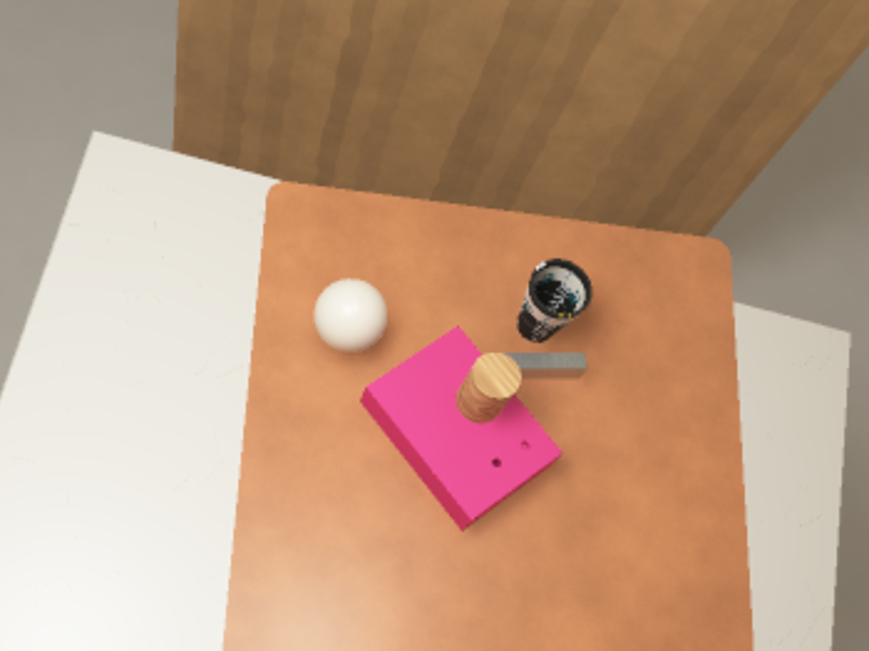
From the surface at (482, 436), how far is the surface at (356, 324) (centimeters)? About 12.7 cm
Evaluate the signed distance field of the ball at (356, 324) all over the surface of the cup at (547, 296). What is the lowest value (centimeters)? About 10.7 cm
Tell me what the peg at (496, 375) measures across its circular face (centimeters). About 3.6 cm
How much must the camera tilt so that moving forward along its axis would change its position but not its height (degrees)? About 62°
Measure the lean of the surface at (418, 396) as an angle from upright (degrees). About 90°
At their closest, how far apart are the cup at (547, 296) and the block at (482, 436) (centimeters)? About 4.8 cm
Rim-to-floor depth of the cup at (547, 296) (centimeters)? About 6.6 cm
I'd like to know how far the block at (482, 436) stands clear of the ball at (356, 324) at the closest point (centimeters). About 2.5 cm
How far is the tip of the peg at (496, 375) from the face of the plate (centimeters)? About 5.1 cm
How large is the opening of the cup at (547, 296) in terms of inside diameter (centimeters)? About 4.4 cm
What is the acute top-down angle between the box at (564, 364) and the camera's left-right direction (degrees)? About 5°
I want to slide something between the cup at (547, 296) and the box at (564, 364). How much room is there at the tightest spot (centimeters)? About 1.4 cm
